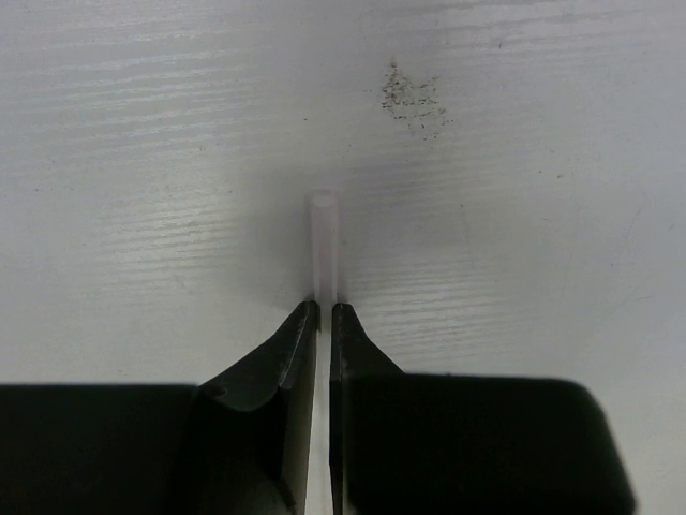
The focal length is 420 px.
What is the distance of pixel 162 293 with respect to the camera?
13.8cm

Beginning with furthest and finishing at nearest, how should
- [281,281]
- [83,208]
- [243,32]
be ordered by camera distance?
[281,281]
[83,208]
[243,32]

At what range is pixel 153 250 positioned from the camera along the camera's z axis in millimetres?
129

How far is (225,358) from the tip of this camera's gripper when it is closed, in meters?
0.04

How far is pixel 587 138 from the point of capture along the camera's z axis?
0.400 feet

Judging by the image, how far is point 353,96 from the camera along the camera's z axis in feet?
0.36

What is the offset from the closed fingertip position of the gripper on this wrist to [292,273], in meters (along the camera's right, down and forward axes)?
(-0.010, -0.014, -0.011)

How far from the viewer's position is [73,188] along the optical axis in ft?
0.38

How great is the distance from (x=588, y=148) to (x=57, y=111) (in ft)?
0.48

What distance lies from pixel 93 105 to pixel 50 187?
2.8 cm

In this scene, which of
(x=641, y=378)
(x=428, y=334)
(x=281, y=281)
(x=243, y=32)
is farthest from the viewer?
(x=641, y=378)

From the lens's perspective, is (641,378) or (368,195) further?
(641,378)

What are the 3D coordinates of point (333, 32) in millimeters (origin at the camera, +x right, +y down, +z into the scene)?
(-1, -56, 100)

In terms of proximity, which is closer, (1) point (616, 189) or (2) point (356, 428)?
(2) point (356, 428)

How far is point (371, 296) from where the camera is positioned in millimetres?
147

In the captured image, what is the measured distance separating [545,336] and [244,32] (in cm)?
15.1

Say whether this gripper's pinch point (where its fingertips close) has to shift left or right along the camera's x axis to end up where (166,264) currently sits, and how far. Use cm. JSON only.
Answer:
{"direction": "left", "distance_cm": 4.9}

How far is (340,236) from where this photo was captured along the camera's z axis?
13.2 cm

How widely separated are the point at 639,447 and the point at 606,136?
0.388 ft

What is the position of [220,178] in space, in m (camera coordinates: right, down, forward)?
(-0.033, -0.024, 0.118)

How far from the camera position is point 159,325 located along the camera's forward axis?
0.14m

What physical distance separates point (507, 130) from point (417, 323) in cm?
7.3

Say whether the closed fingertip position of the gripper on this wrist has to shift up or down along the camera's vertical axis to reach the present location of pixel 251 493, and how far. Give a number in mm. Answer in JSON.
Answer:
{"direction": "down", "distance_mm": 17}

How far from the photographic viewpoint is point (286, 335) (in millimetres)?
109

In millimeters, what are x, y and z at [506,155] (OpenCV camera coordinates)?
(49, -32, 122)

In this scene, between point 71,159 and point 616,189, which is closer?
point 71,159

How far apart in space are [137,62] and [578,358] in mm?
191
